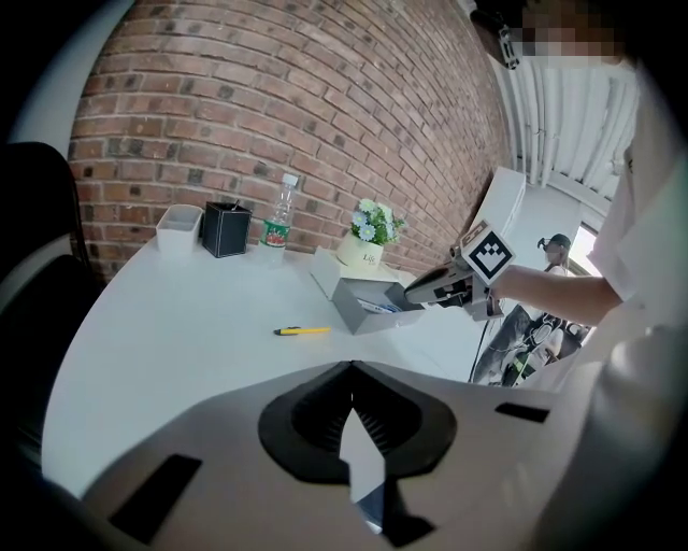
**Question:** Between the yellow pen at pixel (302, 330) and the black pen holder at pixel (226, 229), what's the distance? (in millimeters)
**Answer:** Best guess: 296 millimeters.

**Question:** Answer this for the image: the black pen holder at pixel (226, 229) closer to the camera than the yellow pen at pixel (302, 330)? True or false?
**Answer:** False.

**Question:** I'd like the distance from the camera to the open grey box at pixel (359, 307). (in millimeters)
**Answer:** Looks like 297 millimeters.

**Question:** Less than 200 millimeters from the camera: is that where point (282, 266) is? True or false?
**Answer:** False.

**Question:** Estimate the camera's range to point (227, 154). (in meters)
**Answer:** Depth: 0.309 meters.

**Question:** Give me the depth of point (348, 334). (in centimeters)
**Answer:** Approximately 30.5 centimeters.

